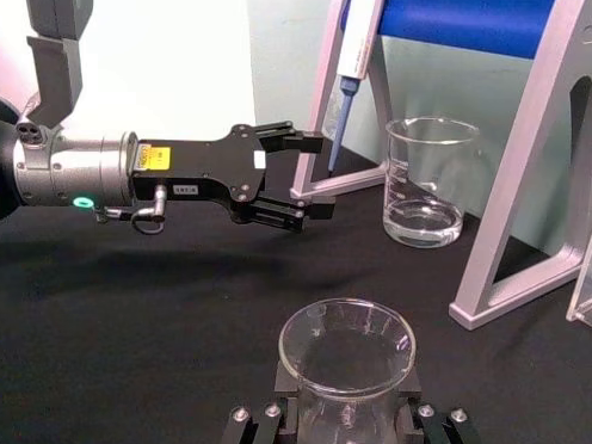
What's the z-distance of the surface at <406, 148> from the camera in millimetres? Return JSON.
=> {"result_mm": 444}
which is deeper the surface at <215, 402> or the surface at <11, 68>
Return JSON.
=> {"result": "surface at <11, 68>"}
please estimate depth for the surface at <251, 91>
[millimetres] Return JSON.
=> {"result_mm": 1042}
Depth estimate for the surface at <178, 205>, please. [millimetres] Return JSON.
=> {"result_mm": 583}
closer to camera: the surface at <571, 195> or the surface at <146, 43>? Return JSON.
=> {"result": "surface at <571, 195>"}
